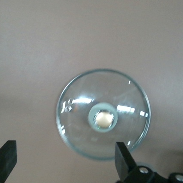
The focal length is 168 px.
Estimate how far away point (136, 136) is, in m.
0.438
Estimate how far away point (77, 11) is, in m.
0.440
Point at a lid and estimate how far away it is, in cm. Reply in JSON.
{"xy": [79, 94], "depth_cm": 44.5}
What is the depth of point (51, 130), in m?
0.454
